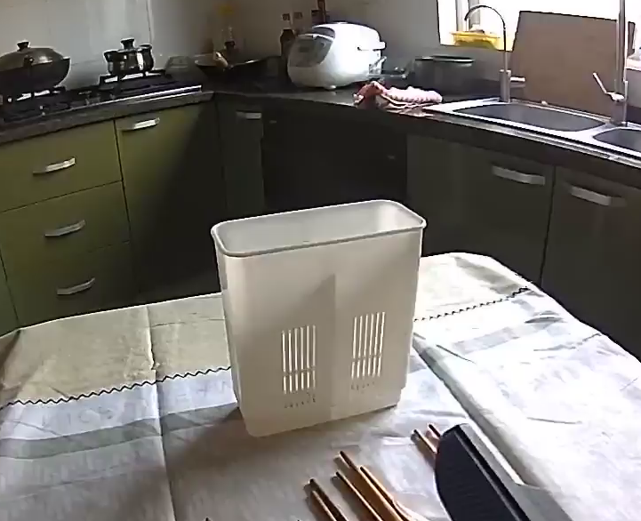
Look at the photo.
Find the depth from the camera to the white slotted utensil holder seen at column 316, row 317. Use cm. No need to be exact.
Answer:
37 cm.
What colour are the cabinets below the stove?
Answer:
The cabinets below the stove are green.
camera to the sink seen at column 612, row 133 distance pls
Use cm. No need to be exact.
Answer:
118 cm.
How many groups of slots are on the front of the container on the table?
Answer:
Two groups
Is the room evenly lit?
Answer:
No, bright light comes from the window side while the cabinets and corners are dark.
